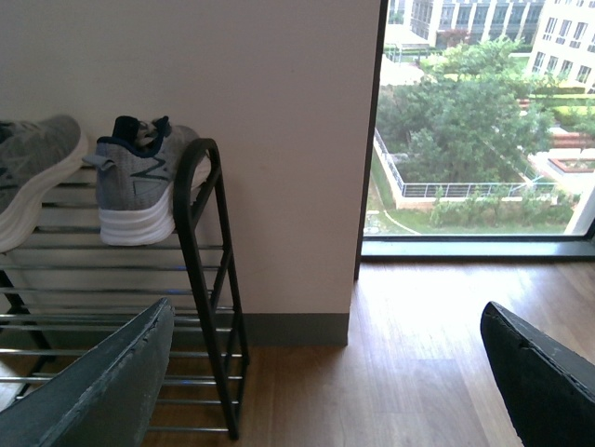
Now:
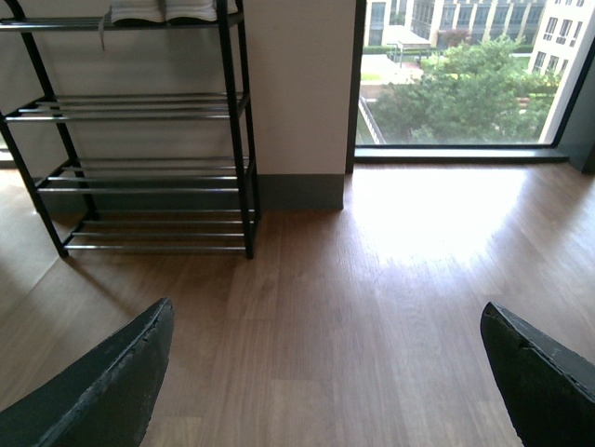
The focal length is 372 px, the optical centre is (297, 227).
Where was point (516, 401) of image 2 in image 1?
on the gripper
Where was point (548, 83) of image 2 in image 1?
[548, 84]
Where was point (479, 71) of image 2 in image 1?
[479, 73]
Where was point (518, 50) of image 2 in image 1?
[517, 50]
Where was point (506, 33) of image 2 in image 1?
[505, 32]
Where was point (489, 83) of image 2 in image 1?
[489, 86]
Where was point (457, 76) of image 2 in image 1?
[457, 78]
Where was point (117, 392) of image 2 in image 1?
on the gripper
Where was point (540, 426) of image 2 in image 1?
on the gripper
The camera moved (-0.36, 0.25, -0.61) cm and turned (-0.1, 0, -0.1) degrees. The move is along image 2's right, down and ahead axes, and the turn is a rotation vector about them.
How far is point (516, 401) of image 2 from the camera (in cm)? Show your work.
In image 1: it moves with the camera, so can't triangulate
Depth by eye ≈ 8.4 cm
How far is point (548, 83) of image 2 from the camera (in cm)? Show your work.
In image 1: (548, 84)
Lens distortion: small
With the camera's turn undone = (548, 84) rotated by (0.1, 0, 0.1) degrees = (548, 84)
Shift in y = 84 − 83 = 1 px, too small to triangulate
Depth by eye ≈ 128.2 cm
